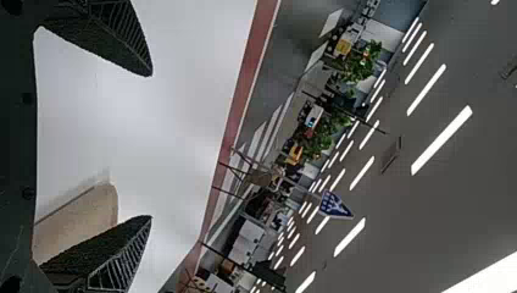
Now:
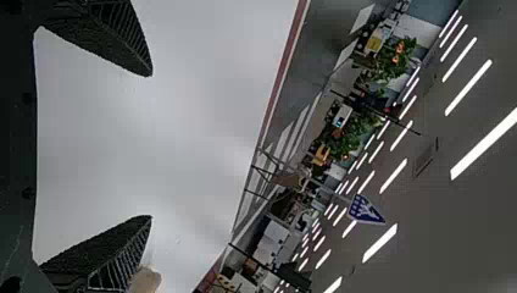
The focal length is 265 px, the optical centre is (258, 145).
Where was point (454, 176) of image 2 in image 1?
[414, 171]
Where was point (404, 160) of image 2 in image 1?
[371, 158]
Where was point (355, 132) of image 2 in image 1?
[327, 132]
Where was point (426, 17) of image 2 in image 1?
[391, 23]
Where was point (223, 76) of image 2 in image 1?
[186, 76]
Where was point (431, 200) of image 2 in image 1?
[395, 195]
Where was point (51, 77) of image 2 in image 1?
[41, 76]
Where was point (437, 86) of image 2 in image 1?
[400, 87]
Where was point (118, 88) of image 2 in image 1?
[94, 85]
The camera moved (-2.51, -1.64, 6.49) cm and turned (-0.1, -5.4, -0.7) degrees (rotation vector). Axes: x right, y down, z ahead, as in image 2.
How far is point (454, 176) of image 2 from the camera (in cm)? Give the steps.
Match in image 1: (414, 171)
Lens distortion: small
Without the rotation = (414, 171) rotated by (0.1, 5.4, 0.7) degrees = (449, 174)
Shift in x = 449 − 454 = -5 px, too small to triangulate
Estimated depth ≈ 386.3 cm
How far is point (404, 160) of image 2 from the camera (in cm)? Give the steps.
Match in image 1: (371, 158)
Lens distortion: small
Without the rotation = (371, 158) rotated by (0.1, 5.4, 0.7) degrees = (402, 160)
Shift in x = 402 − 404 = -2 px, too small to triangulate
Estimated depth ≈ 652.7 cm
